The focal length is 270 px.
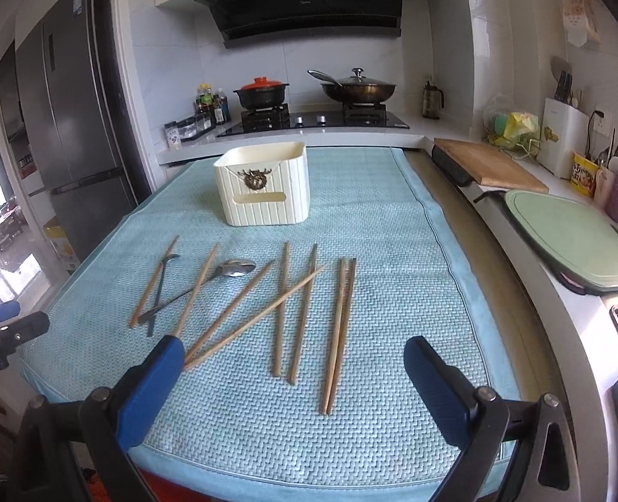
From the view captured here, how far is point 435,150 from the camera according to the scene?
68.4 cm

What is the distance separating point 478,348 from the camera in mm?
256

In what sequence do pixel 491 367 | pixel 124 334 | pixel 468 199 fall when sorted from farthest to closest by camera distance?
pixel 468 199 > pixel 124 334 > pixel 491 367

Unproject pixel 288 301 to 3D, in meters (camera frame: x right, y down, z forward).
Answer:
(-0.026, 0.066, 0.344)

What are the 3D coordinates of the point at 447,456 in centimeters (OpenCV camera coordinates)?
(13.3, 18.8, 16.7)

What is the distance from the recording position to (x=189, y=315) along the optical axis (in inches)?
13.11

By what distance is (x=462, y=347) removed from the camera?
26.2cm

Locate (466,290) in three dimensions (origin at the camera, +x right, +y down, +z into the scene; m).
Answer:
(0.226, 0.055, 0.329)

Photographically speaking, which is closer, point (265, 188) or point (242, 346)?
point (242, 346)

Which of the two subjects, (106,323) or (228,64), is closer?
(106,323)

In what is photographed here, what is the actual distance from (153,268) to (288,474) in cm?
40.0

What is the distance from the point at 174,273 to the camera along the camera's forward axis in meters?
0.41

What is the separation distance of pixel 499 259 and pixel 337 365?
336 millimetres

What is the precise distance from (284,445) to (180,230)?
1.527 ft

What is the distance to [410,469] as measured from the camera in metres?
0.16

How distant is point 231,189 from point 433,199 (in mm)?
428

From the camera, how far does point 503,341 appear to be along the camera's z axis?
0.26 m

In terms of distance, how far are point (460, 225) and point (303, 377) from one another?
40.9cm

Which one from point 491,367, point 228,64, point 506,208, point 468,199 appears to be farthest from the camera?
point 228,64

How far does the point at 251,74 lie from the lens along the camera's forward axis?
1201 mm

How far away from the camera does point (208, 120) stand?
1149 mm

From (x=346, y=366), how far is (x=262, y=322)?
4.62 inches

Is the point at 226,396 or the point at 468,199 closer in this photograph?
the point at 226,396
